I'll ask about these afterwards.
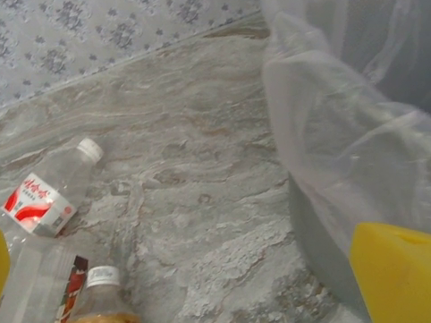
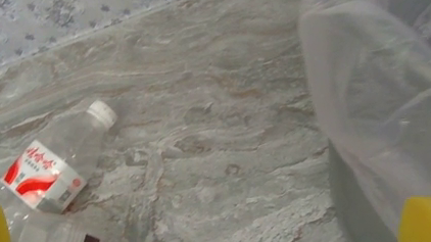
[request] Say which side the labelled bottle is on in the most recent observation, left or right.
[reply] Left
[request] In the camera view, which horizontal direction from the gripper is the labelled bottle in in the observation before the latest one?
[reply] Left
